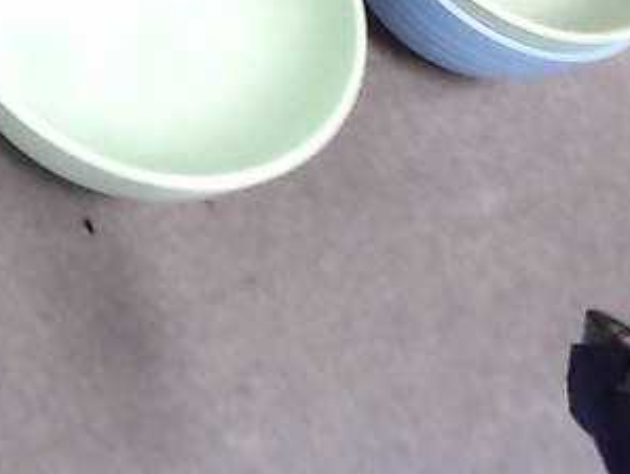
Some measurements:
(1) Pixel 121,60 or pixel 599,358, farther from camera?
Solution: Probably pixel 121,60.
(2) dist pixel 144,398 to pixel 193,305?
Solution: Estimated: 1.4 inches.
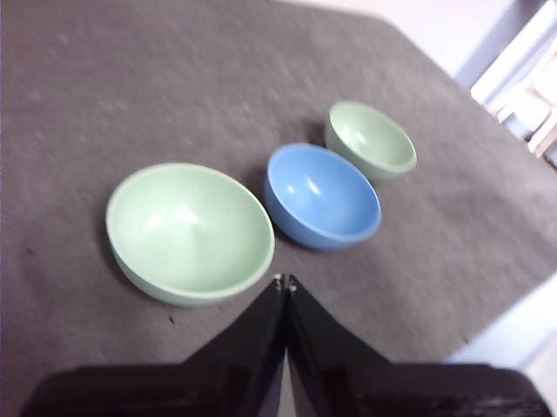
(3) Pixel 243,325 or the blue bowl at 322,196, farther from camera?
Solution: Probably the blue bowl at 322,196.
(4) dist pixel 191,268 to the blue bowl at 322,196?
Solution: Estimated: 7.9 inches.
